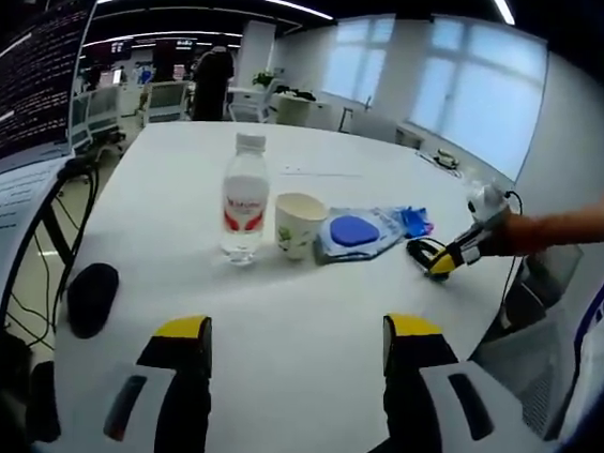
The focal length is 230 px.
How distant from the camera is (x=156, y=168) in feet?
1.515

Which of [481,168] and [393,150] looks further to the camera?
[481,168]

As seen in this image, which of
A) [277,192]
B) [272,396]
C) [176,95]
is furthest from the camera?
[176,95]

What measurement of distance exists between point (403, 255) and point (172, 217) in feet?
1.381

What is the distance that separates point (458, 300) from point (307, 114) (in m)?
3.369

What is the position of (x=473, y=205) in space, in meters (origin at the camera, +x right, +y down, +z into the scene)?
(0.287, -0.033, 0.297)

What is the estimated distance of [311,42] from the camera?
13.300 feet

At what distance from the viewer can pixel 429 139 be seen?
7.670ft

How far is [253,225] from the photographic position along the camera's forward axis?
26.0cm

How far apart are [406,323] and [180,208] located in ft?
1.275

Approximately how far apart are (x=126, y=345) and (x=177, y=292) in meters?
0.094

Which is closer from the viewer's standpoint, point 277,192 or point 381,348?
point 381,348

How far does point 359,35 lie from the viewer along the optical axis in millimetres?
2894

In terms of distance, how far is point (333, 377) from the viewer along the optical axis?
0.197 meters

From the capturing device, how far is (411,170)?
97.0cm

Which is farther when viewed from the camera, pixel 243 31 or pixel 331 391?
pixel 243 31

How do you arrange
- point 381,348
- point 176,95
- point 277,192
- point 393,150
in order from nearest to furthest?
point 381,348 < point 277,192 < point 393,150 < point 176,95

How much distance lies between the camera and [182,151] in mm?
574

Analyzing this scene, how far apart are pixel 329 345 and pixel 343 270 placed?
5.11 inches

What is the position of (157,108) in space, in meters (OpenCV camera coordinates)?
(-1.483, -1.204, 1.750)

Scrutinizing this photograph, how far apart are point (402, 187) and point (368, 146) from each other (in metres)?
0.537

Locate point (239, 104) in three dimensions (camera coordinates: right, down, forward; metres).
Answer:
(-0.803, -1.566, 2.532)

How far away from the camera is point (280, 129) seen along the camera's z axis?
1009mm
